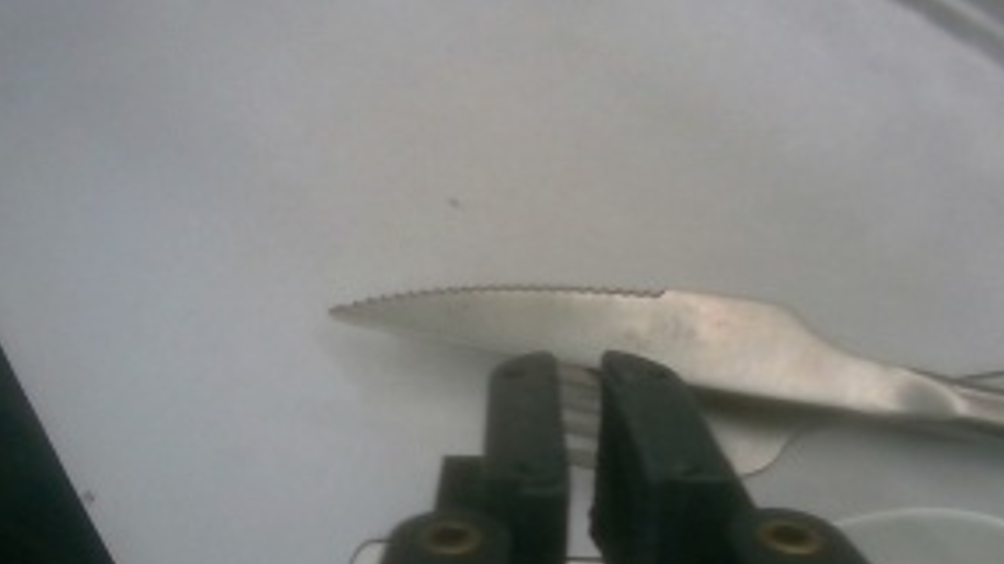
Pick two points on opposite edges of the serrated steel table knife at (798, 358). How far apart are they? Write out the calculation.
Real size: about 1.6 cm
Opposite edges: (791, 401), (805, 326)
Size in the image = sqrt((805 - 791)^2 + (401 - 326)^2) = 76 px
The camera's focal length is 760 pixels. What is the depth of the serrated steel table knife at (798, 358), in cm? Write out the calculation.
Distance = focal length * real size / size in the image = 760 * 1.6 / 76 = 16.0 cm
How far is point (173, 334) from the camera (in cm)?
18.8
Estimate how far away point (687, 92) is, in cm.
20.0
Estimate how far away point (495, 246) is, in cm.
18.8
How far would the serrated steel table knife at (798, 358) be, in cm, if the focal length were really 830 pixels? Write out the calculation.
Distance = focal length * real size / size in the image = 830 * 1.6 / 76 = 17.5 cm
